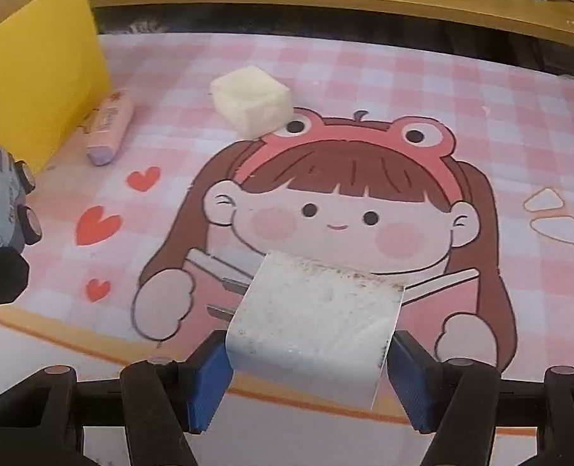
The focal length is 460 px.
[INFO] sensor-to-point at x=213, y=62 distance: 42 cm.
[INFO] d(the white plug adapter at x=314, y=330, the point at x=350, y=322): 1 cm.
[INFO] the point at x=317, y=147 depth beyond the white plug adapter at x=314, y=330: 19 cm.
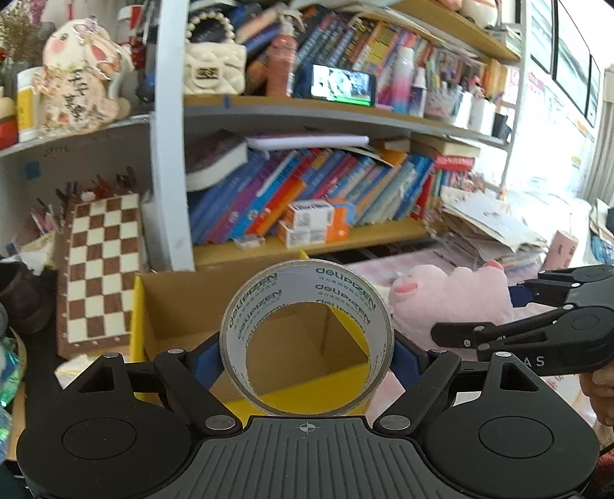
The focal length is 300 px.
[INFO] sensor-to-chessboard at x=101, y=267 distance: 37 cm.
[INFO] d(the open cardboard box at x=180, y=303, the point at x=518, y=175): 184 cm.
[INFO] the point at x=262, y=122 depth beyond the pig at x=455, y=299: 49 cm.
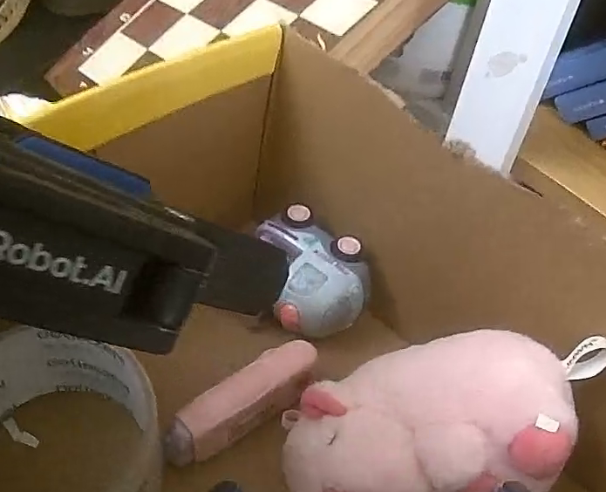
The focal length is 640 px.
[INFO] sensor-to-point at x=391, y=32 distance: 36 cm.
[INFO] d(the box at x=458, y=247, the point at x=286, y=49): 12 cm.
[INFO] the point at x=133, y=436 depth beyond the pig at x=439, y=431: 5 cm.
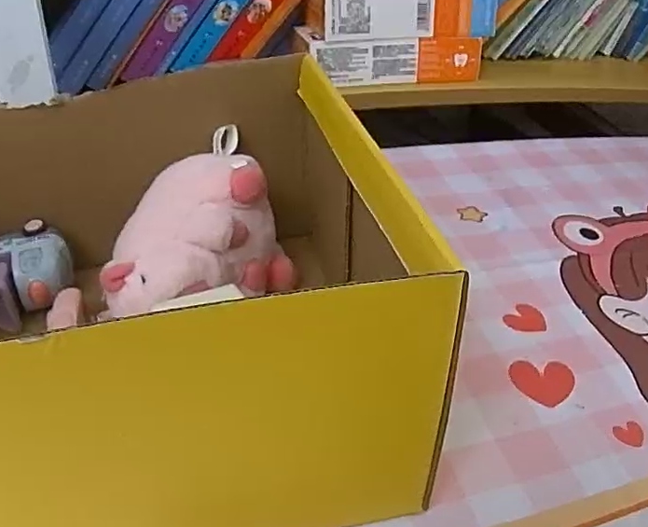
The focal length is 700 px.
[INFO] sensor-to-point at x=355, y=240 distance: 31 cm.
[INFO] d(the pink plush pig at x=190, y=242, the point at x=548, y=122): 58 cm.
